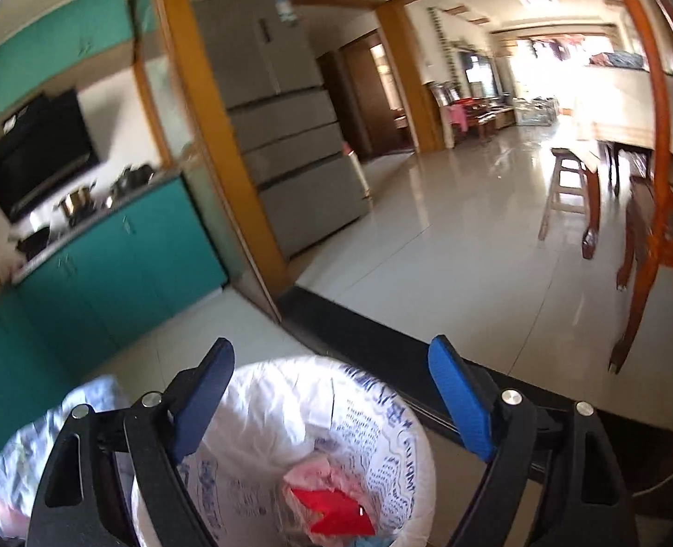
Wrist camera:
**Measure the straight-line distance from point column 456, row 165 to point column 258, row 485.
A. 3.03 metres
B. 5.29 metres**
A

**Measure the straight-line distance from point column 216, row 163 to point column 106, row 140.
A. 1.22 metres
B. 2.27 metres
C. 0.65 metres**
A

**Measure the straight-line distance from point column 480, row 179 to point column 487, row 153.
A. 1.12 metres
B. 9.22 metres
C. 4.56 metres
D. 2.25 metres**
A

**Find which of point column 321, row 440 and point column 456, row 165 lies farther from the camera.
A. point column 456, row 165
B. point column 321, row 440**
A

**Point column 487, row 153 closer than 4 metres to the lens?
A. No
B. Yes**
B

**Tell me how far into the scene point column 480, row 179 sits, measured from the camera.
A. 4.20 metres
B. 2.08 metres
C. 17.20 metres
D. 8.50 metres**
B

